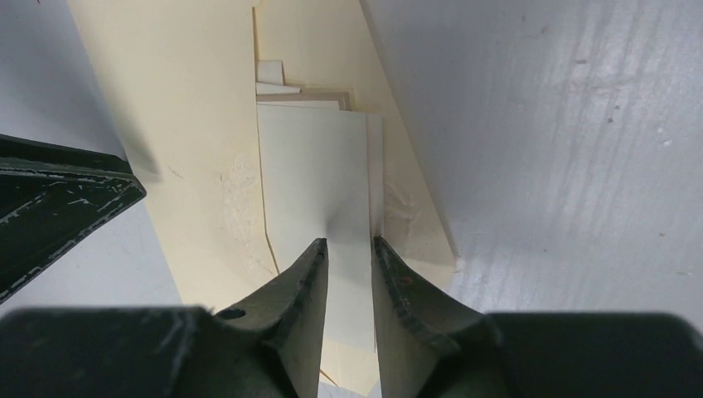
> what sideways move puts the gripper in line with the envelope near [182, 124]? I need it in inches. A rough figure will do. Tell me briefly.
3 inches to the left, approximately.
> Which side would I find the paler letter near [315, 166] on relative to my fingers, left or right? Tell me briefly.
Left.
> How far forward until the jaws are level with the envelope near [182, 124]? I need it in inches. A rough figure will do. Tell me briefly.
Around 2 inches forward.
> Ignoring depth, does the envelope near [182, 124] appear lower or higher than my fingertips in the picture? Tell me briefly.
The envelope near [182, 124] is higher in the picture.
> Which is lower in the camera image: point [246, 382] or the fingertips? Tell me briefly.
Point [246, 382] is lower in the camera image.
